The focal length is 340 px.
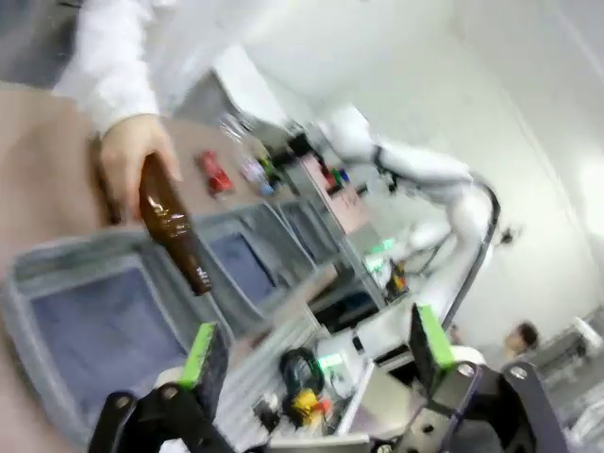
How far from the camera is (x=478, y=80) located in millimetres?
2940

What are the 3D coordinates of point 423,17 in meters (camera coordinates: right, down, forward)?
(1.160, -2.051, 2.676)

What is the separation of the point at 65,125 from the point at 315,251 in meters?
0.81

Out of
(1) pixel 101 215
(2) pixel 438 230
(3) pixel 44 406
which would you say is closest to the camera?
(3) pixel 44 406

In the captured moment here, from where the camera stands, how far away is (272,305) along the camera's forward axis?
0.70 meters

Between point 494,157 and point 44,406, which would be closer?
point 44,406

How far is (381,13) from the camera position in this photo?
2450 mm

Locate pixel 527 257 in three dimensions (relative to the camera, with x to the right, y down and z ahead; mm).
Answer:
(2357, 265, 3037)

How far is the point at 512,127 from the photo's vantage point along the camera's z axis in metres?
2.87

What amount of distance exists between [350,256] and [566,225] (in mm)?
2584

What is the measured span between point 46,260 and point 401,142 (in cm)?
348.0

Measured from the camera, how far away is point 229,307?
1.796 feet

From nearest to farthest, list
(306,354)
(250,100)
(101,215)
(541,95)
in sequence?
1. (101,215)
2. (306,354)
3. (250,100)
4. (541,95)

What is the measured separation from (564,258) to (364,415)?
3.23 metres

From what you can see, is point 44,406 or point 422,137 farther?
point 422,137

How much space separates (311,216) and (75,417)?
3.034 feet

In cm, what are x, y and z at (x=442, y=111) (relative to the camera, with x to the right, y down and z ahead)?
(143.9, -123.2, 316.4)

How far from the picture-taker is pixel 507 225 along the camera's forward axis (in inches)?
121.21

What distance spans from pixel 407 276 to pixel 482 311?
147.4cm

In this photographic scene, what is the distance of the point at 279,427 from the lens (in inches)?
29.17

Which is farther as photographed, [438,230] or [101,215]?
[438,230]

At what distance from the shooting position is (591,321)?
2.76 metres

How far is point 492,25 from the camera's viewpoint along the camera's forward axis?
2379 millimetres
